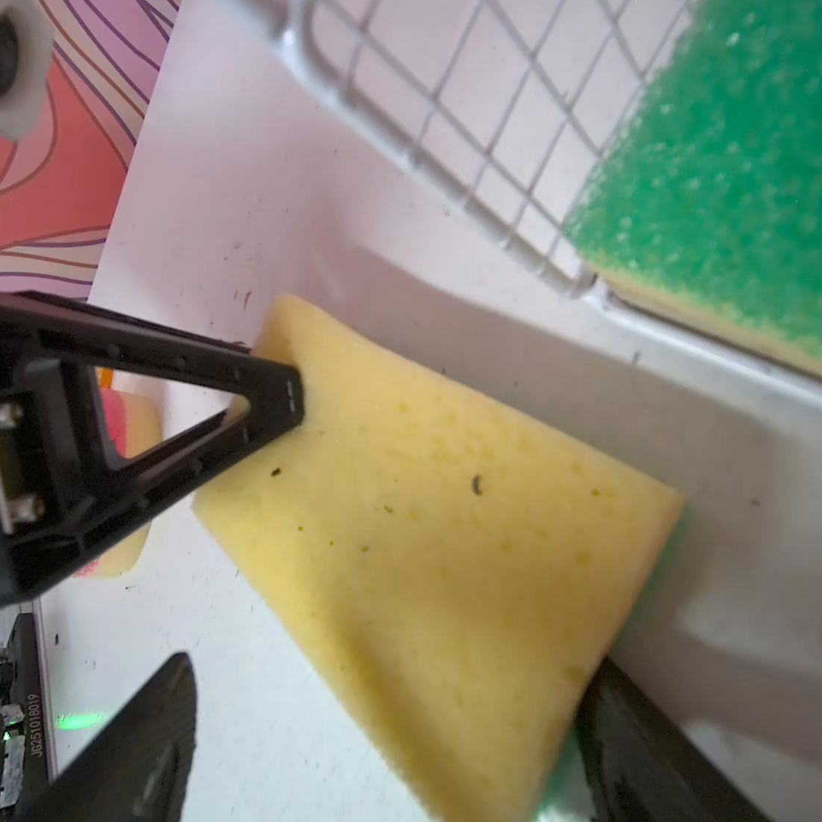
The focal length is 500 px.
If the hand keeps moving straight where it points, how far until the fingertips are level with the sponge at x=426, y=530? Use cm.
2.8

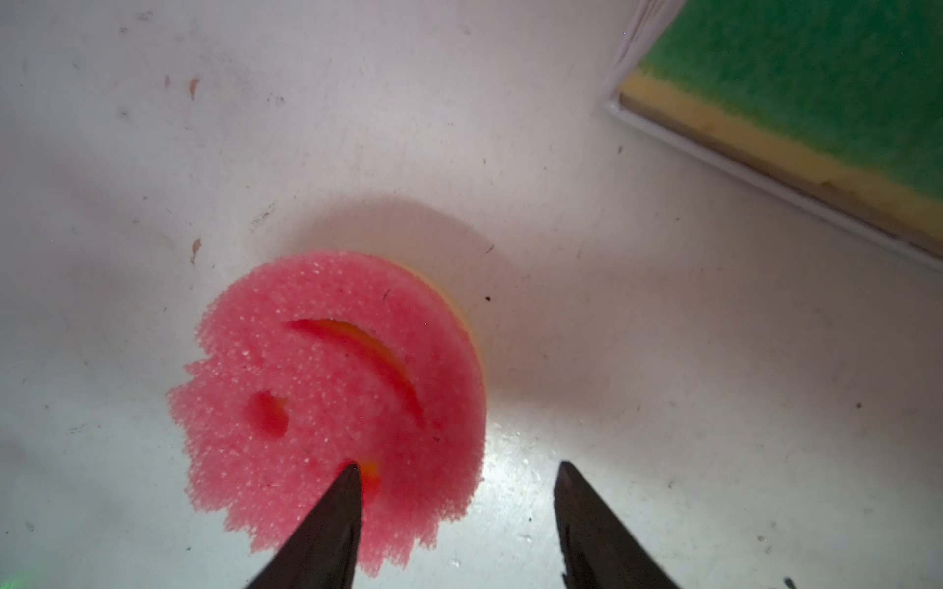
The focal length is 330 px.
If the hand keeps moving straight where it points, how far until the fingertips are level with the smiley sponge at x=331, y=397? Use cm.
1.5

